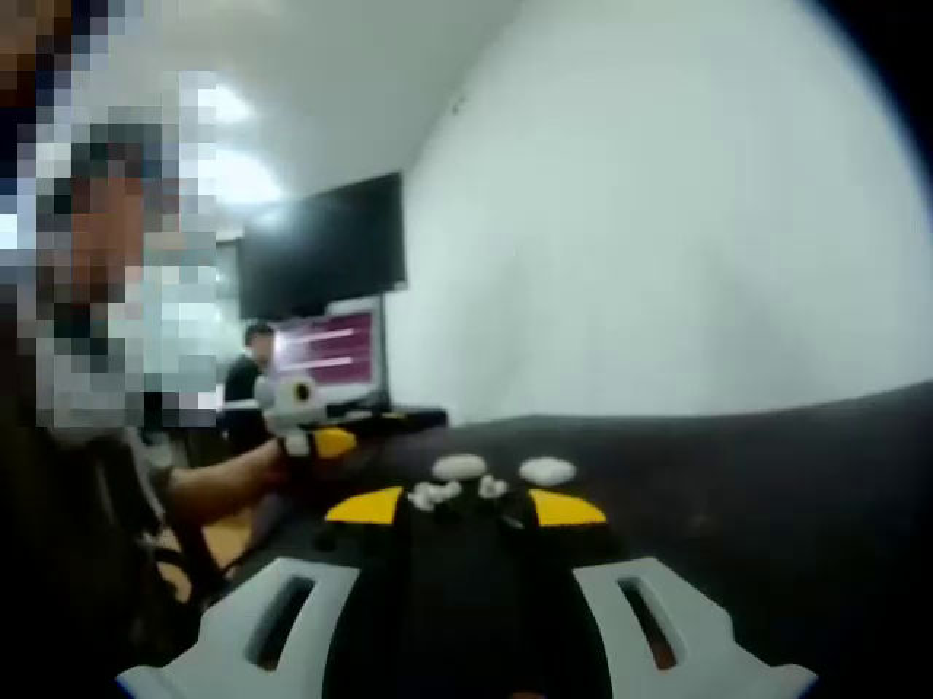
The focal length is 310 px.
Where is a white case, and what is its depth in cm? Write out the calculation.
Pixel: (461, 465)
Edges: (431, 468), (485, 465)
Size in the image = sqrt((485 - 431)^2 + (468 - 465)^2) = 54 px
Actual size: about 6.5 cm
Depth = focal length * actual size / size in the image = 310 * 6.5 / 54 = 37.3 cm
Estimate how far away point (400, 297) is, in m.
2.118
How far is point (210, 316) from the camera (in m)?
1.984
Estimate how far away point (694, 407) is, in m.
0.487
